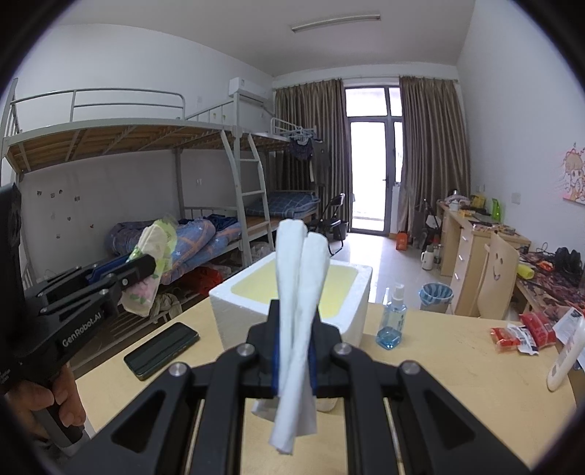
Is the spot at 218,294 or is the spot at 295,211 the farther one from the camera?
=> spot at 295,211
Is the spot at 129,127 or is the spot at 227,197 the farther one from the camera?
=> spot at 227,197
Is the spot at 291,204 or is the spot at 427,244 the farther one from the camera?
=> spot at 291,204
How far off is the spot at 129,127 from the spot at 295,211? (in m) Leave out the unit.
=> 2.43
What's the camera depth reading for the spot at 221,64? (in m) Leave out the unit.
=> 2.39
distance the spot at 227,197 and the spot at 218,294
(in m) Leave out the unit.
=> 3.13
